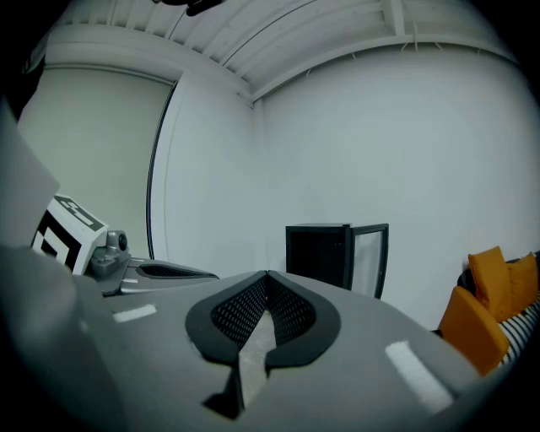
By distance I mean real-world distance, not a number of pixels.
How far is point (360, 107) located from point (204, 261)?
1.890 m

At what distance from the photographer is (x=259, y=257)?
1.400 m

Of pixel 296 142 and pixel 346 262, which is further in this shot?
pixel 296 142

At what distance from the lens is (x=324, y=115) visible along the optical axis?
3.233ft

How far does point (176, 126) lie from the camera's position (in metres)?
0.792

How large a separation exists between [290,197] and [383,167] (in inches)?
32.42

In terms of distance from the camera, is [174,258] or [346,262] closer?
[346,262]

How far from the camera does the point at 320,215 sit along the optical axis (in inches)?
41.37

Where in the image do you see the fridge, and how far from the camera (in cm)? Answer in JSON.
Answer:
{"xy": [325, 253], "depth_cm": 84.2}

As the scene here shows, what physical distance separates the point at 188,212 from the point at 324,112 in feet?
4.933

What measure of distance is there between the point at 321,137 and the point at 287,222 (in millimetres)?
862

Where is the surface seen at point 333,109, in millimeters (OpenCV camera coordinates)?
(591, -980, 926)

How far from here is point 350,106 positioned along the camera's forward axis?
83.2cm

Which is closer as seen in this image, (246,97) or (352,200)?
(352,200)

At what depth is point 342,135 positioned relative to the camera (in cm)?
90.9

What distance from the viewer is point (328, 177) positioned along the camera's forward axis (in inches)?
39.45

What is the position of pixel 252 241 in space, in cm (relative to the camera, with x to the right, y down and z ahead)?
(-19.3, 30.4, 134.6)

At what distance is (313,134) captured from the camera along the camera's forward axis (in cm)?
106.5
